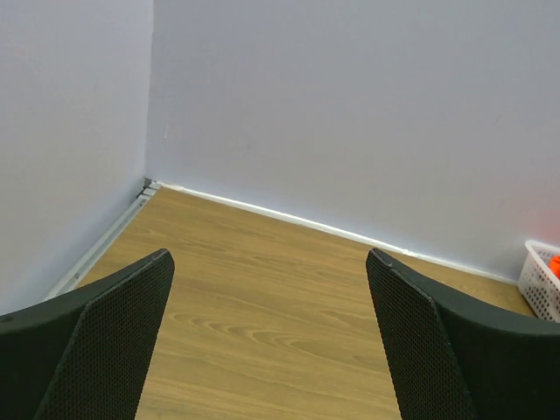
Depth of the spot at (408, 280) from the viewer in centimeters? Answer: 10.4
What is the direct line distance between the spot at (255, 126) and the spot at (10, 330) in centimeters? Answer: 65.0
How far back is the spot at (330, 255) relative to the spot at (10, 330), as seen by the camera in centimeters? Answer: 62.8
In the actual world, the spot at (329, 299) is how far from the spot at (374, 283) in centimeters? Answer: 46.4
